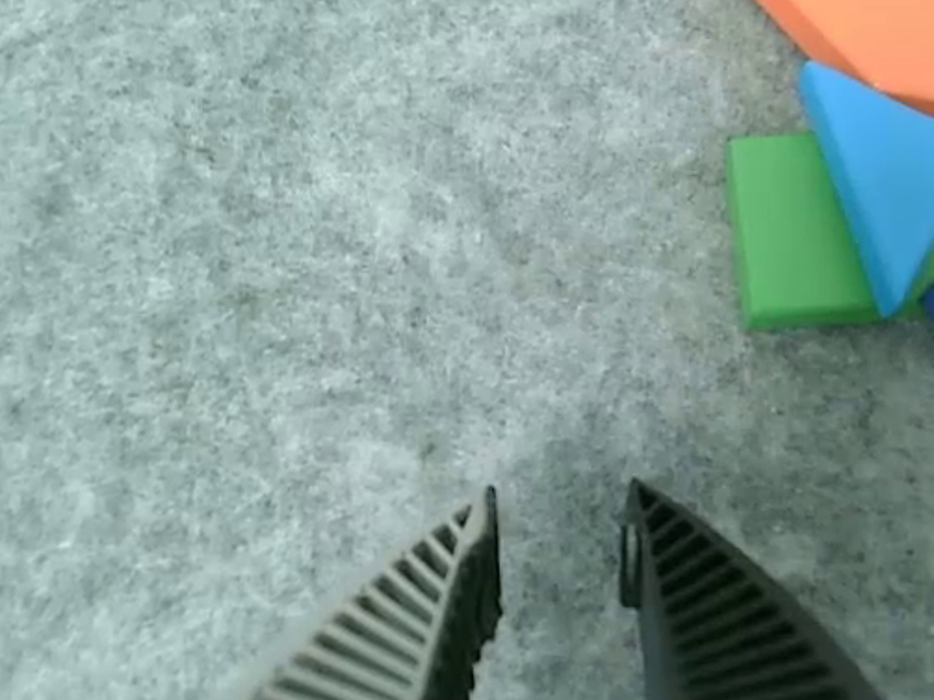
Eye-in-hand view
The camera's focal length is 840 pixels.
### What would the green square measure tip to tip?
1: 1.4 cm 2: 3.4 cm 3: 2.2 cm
2

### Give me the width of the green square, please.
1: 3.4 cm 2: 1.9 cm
2

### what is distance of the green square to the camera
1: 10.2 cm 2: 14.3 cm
2

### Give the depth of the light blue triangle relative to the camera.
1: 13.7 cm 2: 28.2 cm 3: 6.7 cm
1

